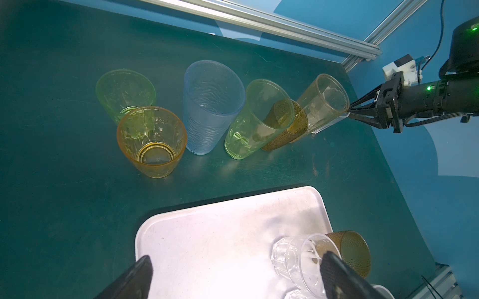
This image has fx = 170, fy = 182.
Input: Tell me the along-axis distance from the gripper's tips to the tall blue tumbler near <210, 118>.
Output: 155 mm along the approach axis.
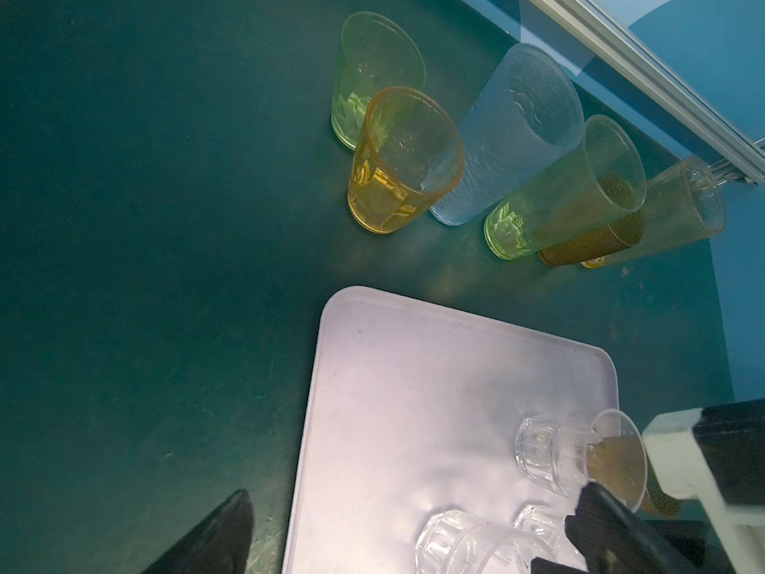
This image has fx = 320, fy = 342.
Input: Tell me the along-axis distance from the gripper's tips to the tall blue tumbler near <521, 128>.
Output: 194 mm along the approach axis.
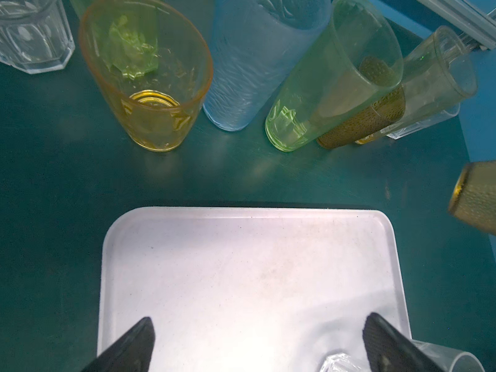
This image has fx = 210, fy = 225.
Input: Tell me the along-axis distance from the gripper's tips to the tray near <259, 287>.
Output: 110 mm along the approach axis.
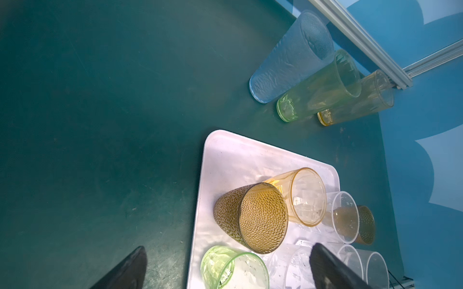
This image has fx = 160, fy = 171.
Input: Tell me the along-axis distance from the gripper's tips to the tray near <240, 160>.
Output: 206 mm along the approach axis.
